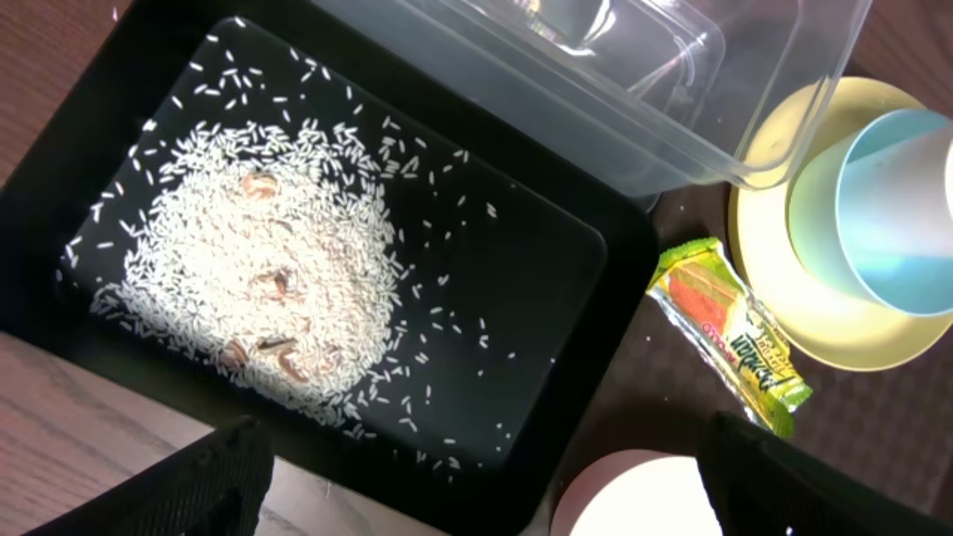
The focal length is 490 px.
| the rice scraps located at column 253, row 298 L/R | Left |
| distance camera to the black tray located at column 505, row 311 | 27.4 centimeters |
| the black tray located at column 505, row 311 lateral side | Right |
